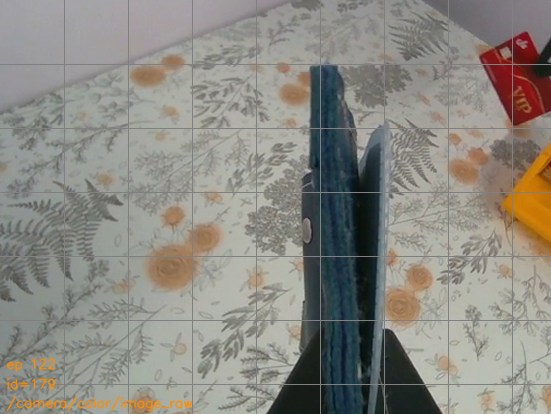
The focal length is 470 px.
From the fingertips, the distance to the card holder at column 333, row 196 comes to 1.7 inches.
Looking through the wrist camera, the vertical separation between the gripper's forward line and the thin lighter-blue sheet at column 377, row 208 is 1.5 inches up.
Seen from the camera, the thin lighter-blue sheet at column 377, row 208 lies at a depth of 2.8 inches.
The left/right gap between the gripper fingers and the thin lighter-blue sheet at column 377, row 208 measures 0.1 inches to the right.
